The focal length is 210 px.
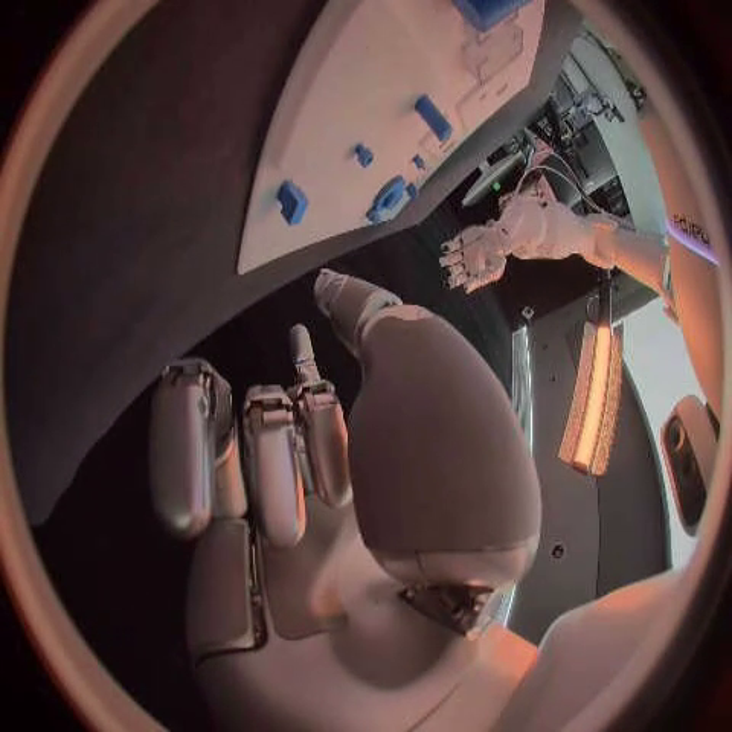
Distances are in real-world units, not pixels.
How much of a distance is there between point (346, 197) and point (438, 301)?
1.327m

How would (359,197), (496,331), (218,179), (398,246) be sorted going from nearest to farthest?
(218,179), (359,197), (398,246), (496,331)

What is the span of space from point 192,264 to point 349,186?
0.177 m

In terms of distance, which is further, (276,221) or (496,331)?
(496,331)

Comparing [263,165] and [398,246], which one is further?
[398,246]

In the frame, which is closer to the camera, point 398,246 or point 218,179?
point 218,179

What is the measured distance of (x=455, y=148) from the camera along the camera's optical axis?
11.12 inches

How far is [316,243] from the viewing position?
0.298 meters

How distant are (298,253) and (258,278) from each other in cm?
6.9

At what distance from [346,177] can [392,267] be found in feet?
3.489

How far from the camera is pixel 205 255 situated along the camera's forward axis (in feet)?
0.449

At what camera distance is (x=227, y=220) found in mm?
130

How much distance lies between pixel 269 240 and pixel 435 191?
536mm

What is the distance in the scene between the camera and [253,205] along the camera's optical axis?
0.438 feet

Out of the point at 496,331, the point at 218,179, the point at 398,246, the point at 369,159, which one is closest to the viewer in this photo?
the point at 218,179

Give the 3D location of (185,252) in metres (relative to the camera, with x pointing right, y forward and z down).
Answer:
(-0.136, 0.116, -0.071)

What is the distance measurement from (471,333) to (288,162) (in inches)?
71.37

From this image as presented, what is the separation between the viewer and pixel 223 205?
0.115 m

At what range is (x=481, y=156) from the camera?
16.99 inches

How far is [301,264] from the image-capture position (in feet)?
1.046

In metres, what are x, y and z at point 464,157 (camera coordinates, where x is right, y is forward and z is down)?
(0.255, 0.368, -0.412)

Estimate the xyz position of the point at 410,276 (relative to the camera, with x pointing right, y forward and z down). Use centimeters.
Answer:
(32.6, 126.6, -46.8)

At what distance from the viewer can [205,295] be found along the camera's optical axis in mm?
176
